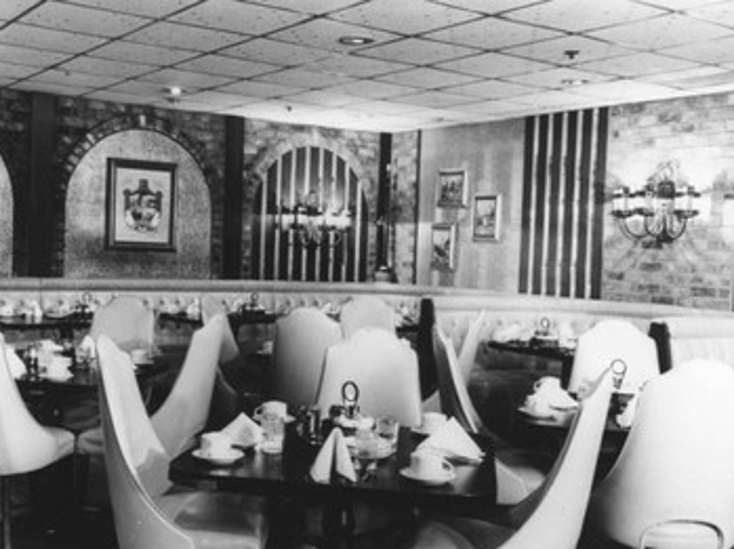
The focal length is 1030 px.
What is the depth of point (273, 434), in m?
3.59
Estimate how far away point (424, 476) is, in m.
3.10
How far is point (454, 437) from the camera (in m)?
3.46
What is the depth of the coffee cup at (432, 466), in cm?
312.1
